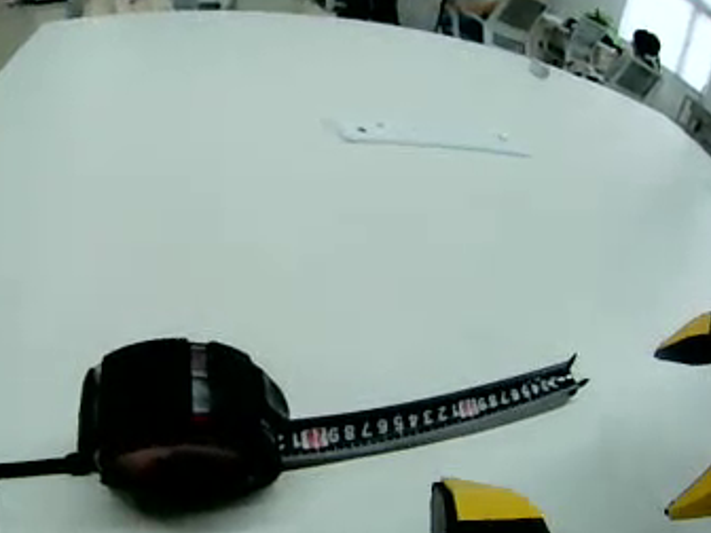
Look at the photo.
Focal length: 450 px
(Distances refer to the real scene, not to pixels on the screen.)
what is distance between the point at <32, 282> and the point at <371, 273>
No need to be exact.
Around 0.24 m.

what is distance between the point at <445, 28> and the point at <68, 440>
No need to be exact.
Around 3.83 m.

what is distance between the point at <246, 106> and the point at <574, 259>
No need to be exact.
Around 0.40 m.

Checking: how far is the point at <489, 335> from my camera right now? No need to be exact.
Around 0.32 m.

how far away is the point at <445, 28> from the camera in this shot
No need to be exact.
Around 3.30 m.

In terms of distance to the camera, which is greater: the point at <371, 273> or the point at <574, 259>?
The point at <574, 259>.

